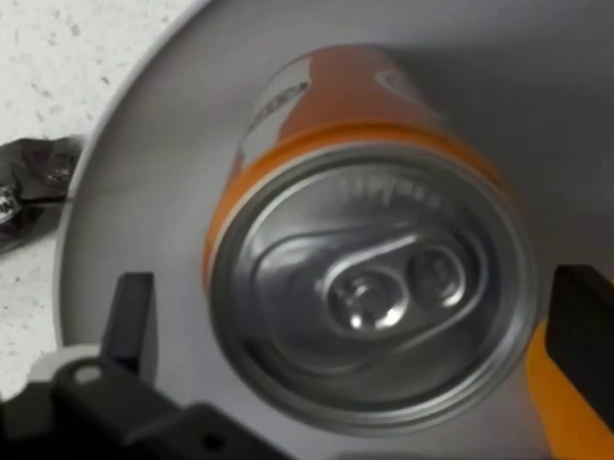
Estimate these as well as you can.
camera-nearest of point (123,268) and point (512,249): Point (512,249)
point (553,135) depth from viewpoint: 0.22 m
point (577,222) to point (69,332) dist: 0.16 m
point (577,222) distance from viewpoint: 0.23 m
estimated depth of point (69,332): 0.23 m
shallower of point (15,71) and point (50,305): Point (15,71)
